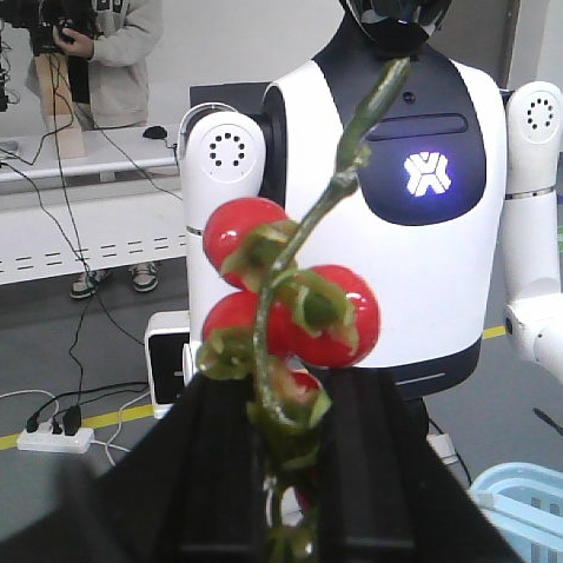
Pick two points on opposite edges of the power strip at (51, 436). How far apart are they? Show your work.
Actual span ≈ 22.6 cm
Opposite edges: (20, 435), (92, 439)
Span in pixels = √((92 − 20)² + (439 − 435)²) = 72 px
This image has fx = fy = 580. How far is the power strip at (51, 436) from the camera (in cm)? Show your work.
Distance = focal length × actual span ÷ span in pixels = 580 × 22.6 ÷ 72 = 182.1 cm
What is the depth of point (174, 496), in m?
0.083
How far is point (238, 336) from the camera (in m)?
0.111
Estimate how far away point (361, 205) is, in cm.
66.7
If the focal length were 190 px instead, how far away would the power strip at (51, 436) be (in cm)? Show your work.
Distance = focal length × actual span ÷ span in pixels = 190 × 22.6 ÷ 72 = 59.6 cm
